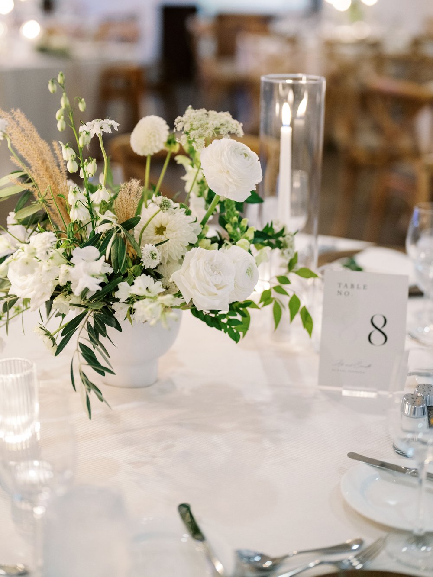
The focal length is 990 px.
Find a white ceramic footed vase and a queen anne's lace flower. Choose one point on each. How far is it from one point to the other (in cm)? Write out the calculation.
White ceramic footed vase: pixel (138, 352), depth ≈ 141.8 cm
Queen anne's lace flower: pixel (205, 126), depth ≈ 136.4 cm
Offset across the image ≈ 32.8 cm
Depth offset = 141.8 − 136.4 = 5.4 cm
Total distance = √(offset across the image² + depth offset²) = √(32.8² + 5.4²) = 33.2 cm
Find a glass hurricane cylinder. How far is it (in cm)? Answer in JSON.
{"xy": [292, 156], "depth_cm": 168.7}
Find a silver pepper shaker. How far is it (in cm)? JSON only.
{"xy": [410, 421], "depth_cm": 121.4}
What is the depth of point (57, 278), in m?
1.299
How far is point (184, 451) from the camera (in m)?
1.330
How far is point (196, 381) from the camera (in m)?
1.509
